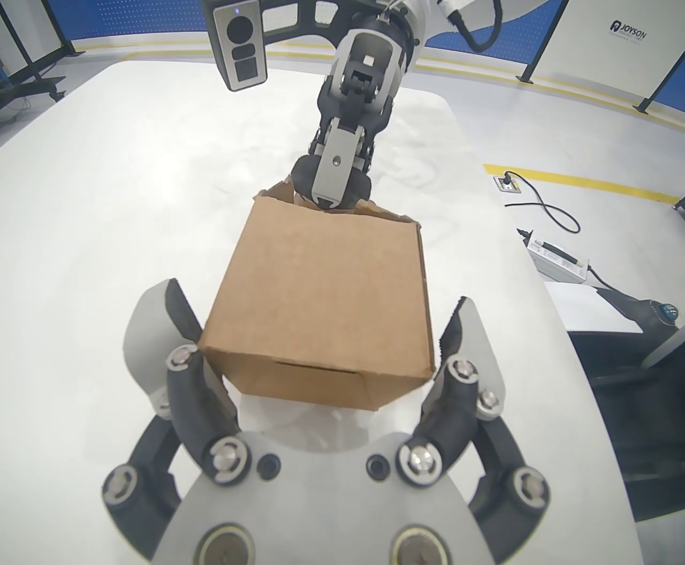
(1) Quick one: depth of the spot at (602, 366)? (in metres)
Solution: Its depth is about 0.493m.
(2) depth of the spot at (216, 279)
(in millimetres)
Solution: 192mm, roughly.
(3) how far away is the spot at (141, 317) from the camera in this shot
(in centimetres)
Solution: 8.6cm or so.
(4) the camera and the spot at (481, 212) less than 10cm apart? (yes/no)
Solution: no
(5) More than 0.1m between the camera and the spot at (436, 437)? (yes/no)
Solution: no
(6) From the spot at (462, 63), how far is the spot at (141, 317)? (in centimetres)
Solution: They're about 339.9cm apart.
